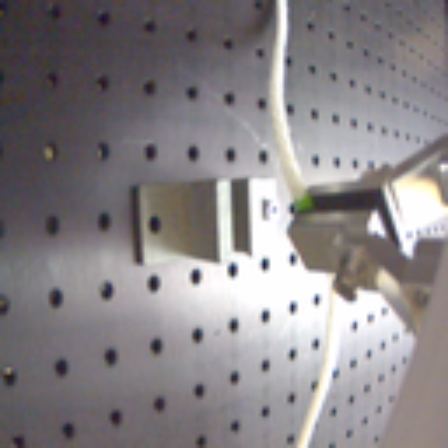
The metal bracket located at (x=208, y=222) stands 0.030 m high.
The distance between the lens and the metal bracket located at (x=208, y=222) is 0.172 m.
